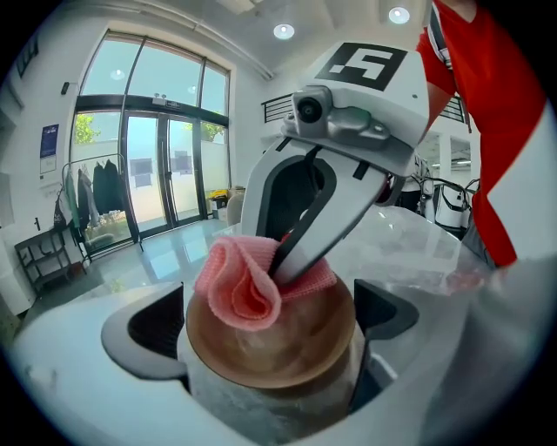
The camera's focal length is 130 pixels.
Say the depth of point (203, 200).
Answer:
approx. 2.99 m
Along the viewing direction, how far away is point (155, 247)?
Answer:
approx. 1.75 m
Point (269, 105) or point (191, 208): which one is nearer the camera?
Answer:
point (191, 208)
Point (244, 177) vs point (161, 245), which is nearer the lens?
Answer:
point (161, 245)
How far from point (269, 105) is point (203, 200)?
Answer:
approx. 3.93 m
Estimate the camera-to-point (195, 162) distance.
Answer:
approx. 2.66 m
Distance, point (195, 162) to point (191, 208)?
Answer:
approx. 1.10 m
